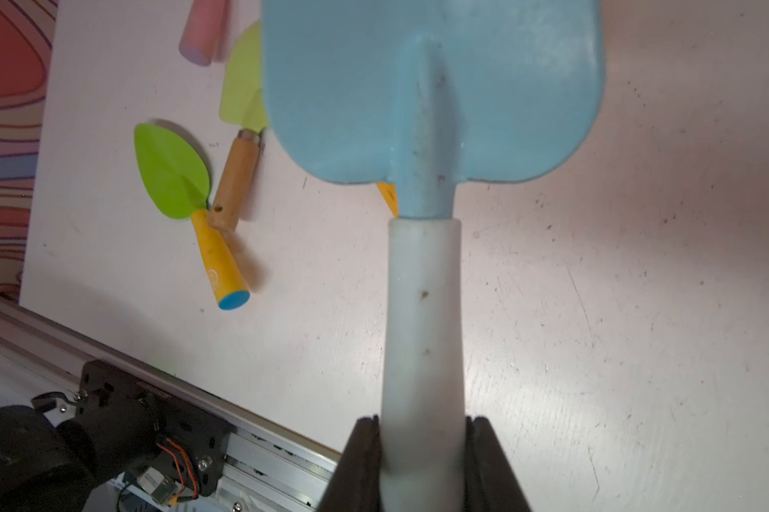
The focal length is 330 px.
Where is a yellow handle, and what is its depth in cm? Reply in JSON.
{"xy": [229, 287], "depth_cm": 28.5}
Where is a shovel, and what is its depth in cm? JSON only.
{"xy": [433, 59], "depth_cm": 7.8}
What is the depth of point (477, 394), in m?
0.267
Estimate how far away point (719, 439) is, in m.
0.225
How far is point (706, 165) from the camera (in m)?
0.227
